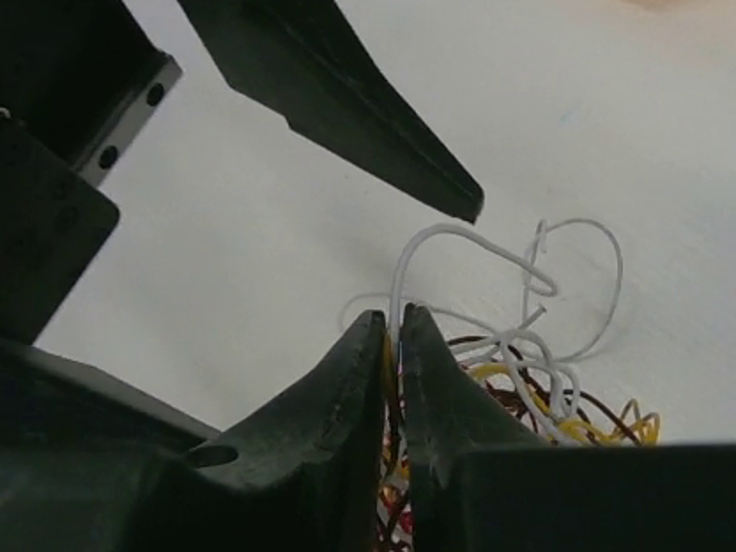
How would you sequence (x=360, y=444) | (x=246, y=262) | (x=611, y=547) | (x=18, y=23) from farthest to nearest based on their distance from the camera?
(x=246, y=262), (x=18, y=23), (x=360, y=444), (x=611, y=547)

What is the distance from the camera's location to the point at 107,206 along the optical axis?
174 mm

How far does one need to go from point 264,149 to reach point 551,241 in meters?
0.20

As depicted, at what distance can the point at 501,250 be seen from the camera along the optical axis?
332mm

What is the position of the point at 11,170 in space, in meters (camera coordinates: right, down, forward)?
(-0.073, -0.022, 0.148)

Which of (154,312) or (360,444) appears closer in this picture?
(360,444)

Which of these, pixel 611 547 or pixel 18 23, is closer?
pixel 611 547

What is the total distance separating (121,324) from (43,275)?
26.8 cm

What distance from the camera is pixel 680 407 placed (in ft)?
0.88

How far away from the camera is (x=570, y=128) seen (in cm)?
34.6

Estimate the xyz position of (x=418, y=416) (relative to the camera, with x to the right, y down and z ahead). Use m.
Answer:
(0.006, 0.018, 0.089)

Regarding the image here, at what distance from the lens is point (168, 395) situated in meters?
0.38

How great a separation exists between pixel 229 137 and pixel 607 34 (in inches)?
9.50

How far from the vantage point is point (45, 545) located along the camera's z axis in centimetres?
3.3

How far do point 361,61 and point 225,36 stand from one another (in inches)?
1.22

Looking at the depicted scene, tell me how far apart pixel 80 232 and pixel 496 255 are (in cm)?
20.9

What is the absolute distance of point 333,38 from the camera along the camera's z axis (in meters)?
0.14

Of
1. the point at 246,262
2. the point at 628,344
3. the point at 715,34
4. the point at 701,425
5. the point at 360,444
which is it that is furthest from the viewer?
the point at 246,262

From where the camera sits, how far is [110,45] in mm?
157

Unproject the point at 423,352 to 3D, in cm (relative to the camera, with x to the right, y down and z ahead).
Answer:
(0.9, 1.2, 11.2)

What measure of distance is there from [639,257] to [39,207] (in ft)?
0.79

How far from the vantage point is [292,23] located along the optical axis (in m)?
0.13

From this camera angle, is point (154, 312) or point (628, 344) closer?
point (628, 344)
